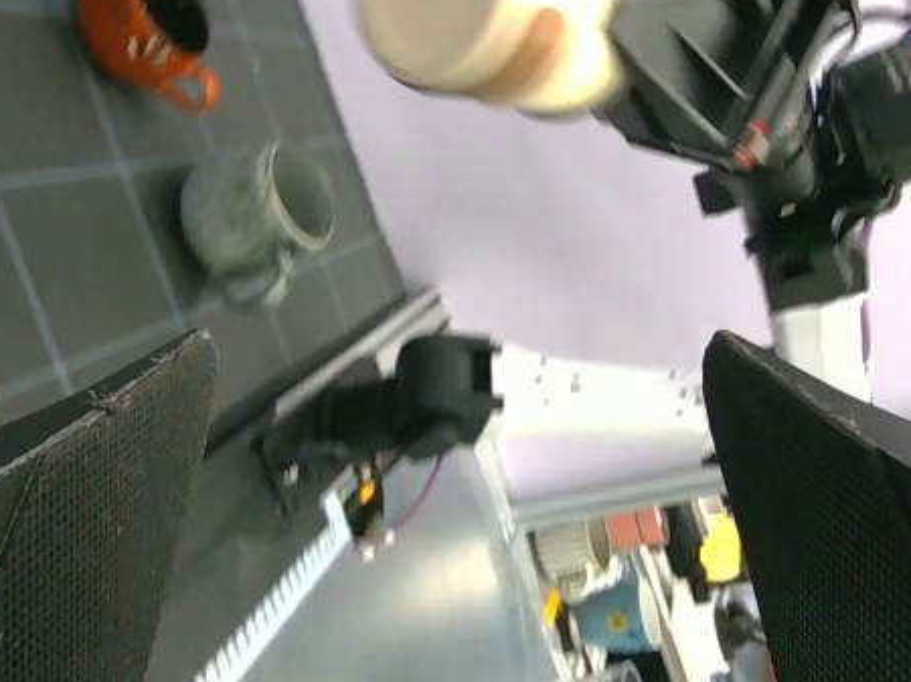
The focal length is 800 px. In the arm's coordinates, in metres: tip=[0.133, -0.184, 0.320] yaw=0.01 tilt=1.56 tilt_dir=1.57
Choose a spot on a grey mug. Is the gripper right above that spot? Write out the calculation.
Grey mug: at (256, 207)
Going straight down, the gripper lands: left of the picture
Offset right in the picture: about 0.174 m
Offset up in the picture: about 0.273 m
Picture right, in the arm's axes = (cos(yaw), sin(yaw)) = (cos(0.01), sin(0.01)) = (1.000, 0.010)
Picture up, in the arm's axes = (-sin(yaw), cos(yaw)) = (-0.010, 1.000)
Move = offset right * picture right + offset up * picture up = 0.174 * (1.000, 0.010) + 0.273 * (-0.010, 1.000) = (0.171, 0.275) m
New position = tip + move = (0.133, -0.184) + (0.171, 0.275) = (0.304, 0.091) m
Distance to move = sqrt(0.171^2 + 0.275^2) = 0.324 m
Lined up (within 0.02 m)? 0.324 >= 0.02, so no
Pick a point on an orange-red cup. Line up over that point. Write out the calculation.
Orange-red cup: at (146, 21)
Going straight down, the gripper lands: left of the picture
Offset right in the picture: about 0.063 m
Offset up in the picture: about 0.348 m
Picture right, in the arm's axes = (cos(yaw), sin(yaw)) = (cos(0.01), sin(0.01)) = (1.000, 0.010)
Picture up, in the arm's axes = (-sin(yaw), cos(yaw)) = (-0.010, 1.000)
Move = offset right * picture right + offset up * picture up = 0.063 * (1.000, 0.010) + 0.348 * (-0.010, 1.000) = (0.060, 0.349) m
New position = tip + move = (0.133, -0.184) + (0.060, 0.349) = (0.193, 0.165) m
Distance to move = sqrt(0.060^2 + 0.349^2) = 0.354 m
Lined up to begin with (within 0.02 m)? 0.354 >= 0.02, so no
